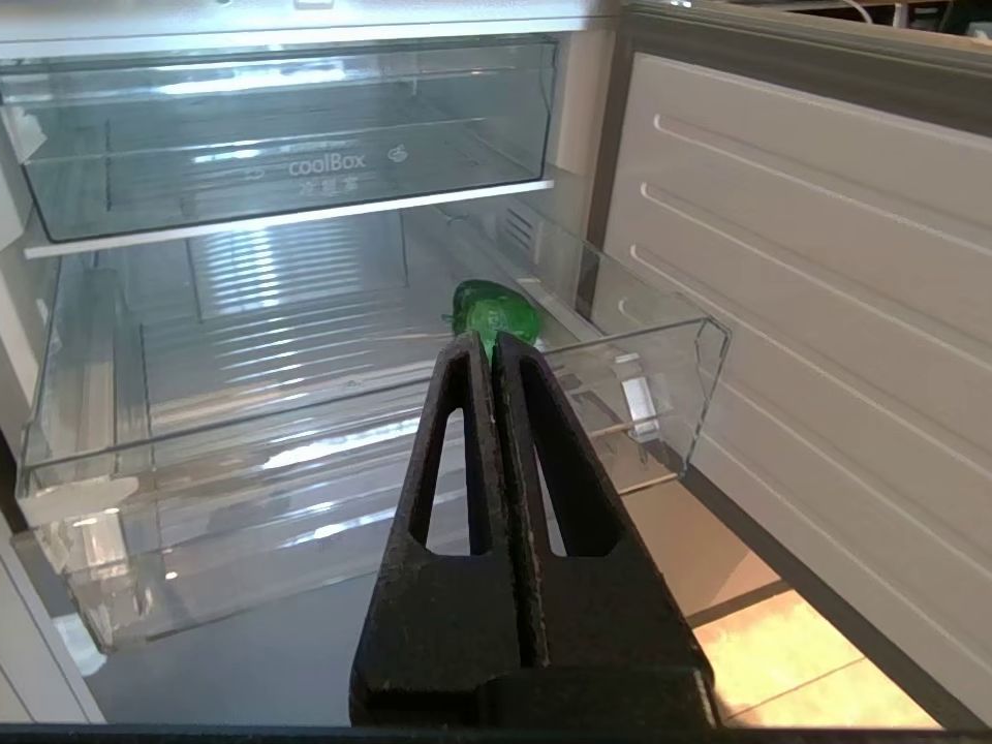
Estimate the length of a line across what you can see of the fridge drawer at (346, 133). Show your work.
Actual span ≈ 43.4 cm
Endpoints: (15, 151), (549, 122)
Span in pixels = √((549 - 15)² + (151 - 122)²) = 535 px
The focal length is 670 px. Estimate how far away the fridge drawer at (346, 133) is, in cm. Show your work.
Distance = focal length · actual span / span in pixels = 670 · 43.4 / 535 = 54.4 cm
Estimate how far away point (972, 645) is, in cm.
37.1
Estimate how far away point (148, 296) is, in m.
0.69
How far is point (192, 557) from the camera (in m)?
0.39
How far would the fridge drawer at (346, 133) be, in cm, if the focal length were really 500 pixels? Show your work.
Distance = focal length · actual span / span in pixels = 500 · 43.4 / 535 = 40.6 cm
